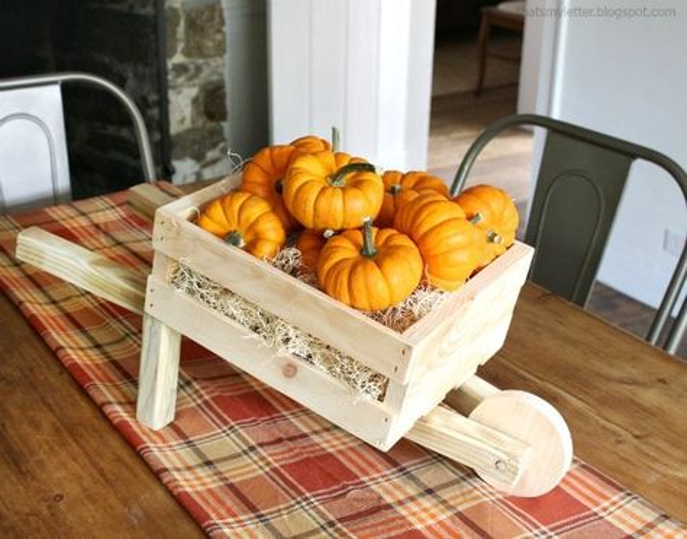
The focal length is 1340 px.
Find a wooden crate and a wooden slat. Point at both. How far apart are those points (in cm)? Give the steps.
Wooden crate: at (334, 325), depth ≈ 111.9 cm
Wooden slat: at (284, 297), depth ≈ 114.2 cm
Gap across the image ≈ 4.8 cm
Depth gap = 114.2 - 111.9 = 2.3 cm
Total distance = √(gap across the image² + depth gap²) = √(4.8² + 2.3²) = 5.3 cm
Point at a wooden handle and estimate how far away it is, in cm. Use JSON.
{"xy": [81, 268], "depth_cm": 132.1}
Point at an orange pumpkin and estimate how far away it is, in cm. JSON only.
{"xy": [370, 267], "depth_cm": 110.0}
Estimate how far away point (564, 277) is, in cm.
171.1
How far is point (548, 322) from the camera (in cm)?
150.0
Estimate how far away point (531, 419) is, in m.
1.17
